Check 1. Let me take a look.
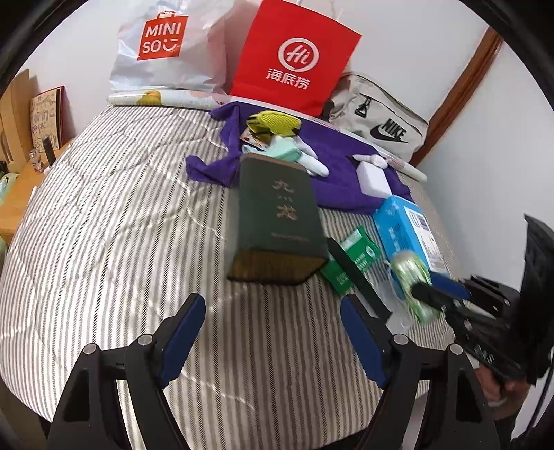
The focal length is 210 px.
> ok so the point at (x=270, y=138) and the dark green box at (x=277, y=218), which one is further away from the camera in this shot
the point at (x=270, y=138)
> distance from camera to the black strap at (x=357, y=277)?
24.4 centimeters
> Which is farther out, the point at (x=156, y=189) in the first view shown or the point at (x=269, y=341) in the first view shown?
the point at (x=156, y=189) in the first view shown
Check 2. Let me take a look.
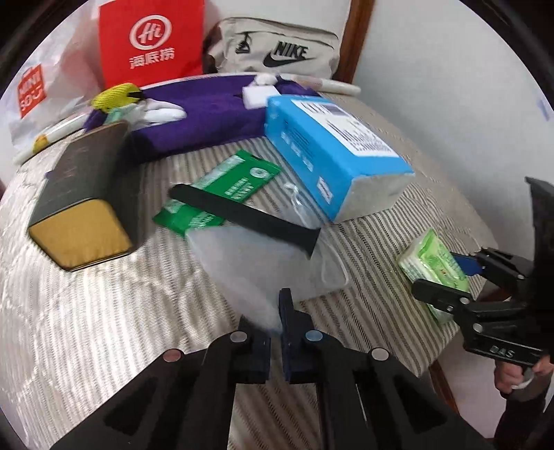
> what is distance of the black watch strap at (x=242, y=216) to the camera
16.3 centimeters
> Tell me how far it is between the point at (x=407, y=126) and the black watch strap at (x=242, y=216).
61.7 centimeters
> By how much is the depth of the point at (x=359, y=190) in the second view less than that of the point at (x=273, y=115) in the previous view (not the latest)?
10.0 centimeters
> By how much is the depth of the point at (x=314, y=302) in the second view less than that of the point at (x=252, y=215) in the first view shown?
2.4 centimeters
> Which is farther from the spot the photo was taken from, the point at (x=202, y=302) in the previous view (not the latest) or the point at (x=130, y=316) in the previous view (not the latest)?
the point at (x=130, y=316) in the previous view (not the latest)
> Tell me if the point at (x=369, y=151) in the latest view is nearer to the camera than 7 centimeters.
nope
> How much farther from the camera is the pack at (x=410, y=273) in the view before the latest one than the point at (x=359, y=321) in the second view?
3.1 centimeters
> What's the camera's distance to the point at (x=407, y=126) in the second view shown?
47.4 centimeters
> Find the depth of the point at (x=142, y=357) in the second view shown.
10.0 centimeters
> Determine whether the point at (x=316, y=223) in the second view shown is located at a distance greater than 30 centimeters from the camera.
nope
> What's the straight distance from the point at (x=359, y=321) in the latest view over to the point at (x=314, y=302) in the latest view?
3.8 centimeters
